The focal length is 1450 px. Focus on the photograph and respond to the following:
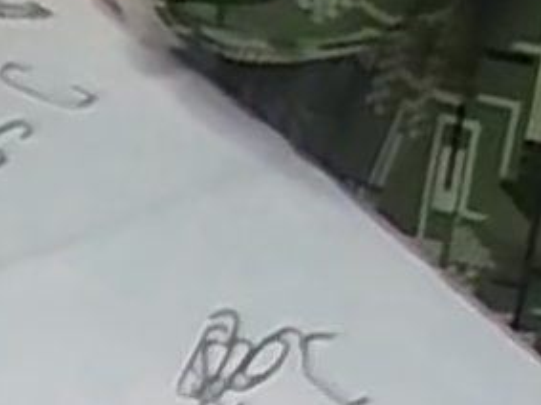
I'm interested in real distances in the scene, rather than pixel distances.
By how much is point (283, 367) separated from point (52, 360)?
9.3 centimetres

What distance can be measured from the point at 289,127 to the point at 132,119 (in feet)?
0.319

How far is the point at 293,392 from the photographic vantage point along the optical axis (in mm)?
578

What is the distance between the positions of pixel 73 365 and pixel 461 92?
210 millimetres

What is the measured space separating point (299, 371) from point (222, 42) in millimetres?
163

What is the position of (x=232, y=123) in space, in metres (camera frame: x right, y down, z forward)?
(-0.019, -0.039, 0.712)

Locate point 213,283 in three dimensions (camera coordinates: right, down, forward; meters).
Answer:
(-0.024, 0.035, 0.619)

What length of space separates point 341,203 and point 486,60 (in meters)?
0.095

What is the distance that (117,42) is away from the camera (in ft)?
2.440

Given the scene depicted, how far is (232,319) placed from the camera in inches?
23.76

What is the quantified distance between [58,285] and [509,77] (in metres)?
0.211

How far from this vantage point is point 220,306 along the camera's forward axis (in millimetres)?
612

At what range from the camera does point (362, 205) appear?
2.217ft

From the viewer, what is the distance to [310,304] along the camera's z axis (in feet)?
2.014

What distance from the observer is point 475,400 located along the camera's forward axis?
584 millimetres

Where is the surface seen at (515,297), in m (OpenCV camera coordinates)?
(0.112, 0.044, 0.675)

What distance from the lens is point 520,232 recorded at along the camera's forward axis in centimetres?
66.7

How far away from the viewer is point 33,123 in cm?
68.8
